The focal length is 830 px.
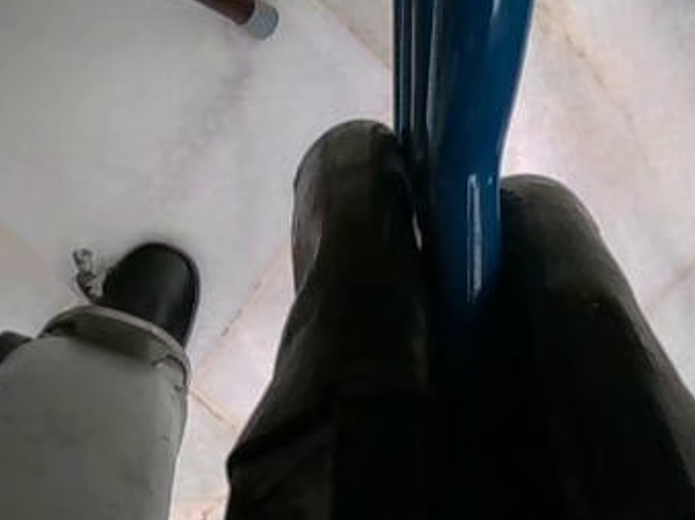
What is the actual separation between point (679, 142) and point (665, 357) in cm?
67.0

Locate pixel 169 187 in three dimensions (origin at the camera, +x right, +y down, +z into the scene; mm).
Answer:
(-132, -54, 612)

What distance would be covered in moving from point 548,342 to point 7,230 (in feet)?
1.96

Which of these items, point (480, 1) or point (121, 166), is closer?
point (480, 1)

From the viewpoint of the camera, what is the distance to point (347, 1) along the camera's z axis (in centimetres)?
61.9

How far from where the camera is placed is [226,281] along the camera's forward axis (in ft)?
2.06

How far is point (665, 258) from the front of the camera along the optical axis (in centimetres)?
68.8

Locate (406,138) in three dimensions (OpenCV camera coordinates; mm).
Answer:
(6, -12, 84)

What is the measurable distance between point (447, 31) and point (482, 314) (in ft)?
0.08

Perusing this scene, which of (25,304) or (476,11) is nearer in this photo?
(476,11)

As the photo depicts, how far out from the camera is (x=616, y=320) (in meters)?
0.07

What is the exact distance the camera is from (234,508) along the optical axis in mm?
62

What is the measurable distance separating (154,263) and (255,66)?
0.533 feet

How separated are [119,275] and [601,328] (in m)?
0.57

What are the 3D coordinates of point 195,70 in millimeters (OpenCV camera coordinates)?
(-112, -139, 606)

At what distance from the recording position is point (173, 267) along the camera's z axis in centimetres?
60.5

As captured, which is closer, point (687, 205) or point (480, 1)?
point (480, 1)

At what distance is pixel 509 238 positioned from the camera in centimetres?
7.6

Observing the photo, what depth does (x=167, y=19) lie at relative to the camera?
1.964 ft

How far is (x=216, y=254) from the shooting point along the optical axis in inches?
24.54
